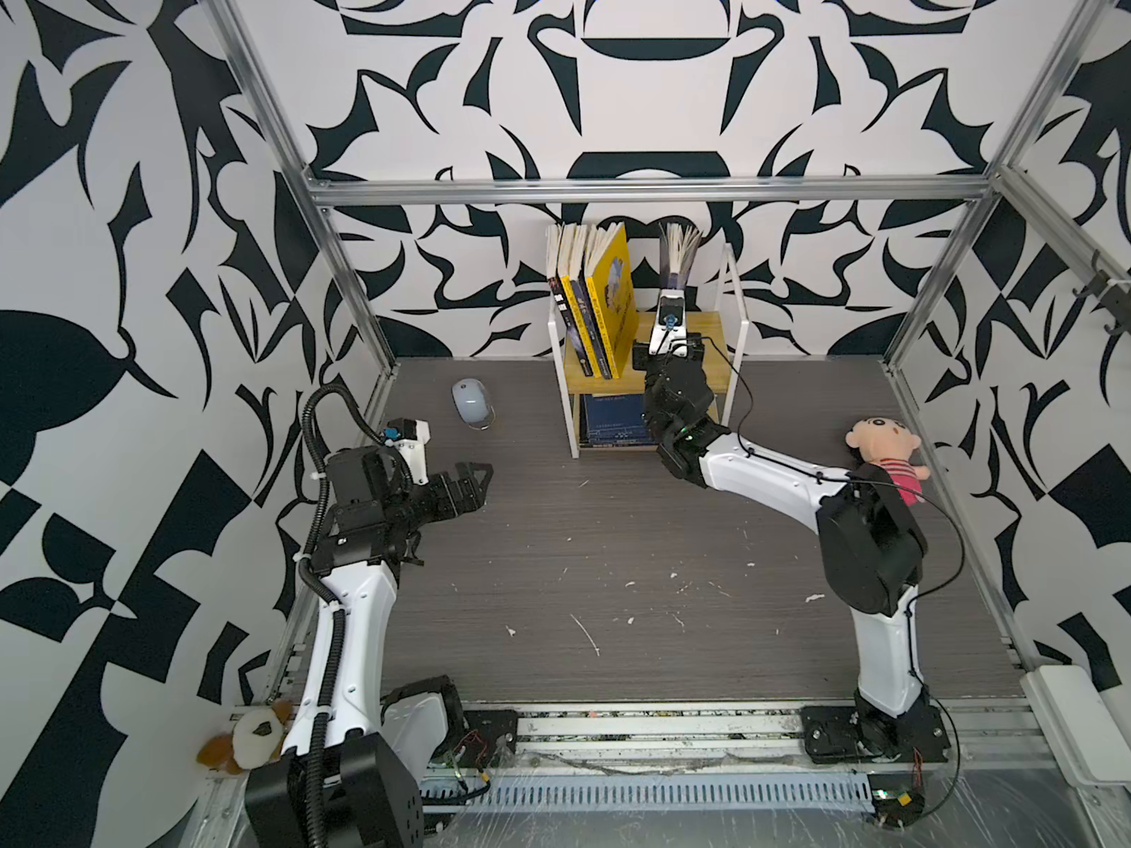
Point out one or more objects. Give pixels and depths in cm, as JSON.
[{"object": "dark purple portrait book", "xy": [579, 283], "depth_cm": 77.4}, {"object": "black barcode book on shelf", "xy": [558, 287], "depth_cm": 78.2}]
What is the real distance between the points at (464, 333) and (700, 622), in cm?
80.0
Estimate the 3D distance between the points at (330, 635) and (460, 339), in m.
0.862
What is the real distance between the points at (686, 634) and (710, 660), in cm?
5.1
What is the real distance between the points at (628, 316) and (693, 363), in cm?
29.4
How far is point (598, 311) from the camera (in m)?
0.816
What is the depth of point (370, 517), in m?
0.609
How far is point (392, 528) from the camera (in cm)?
59.7
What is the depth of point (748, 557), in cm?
94.3
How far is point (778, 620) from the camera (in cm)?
86.9
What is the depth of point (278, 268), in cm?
90.1
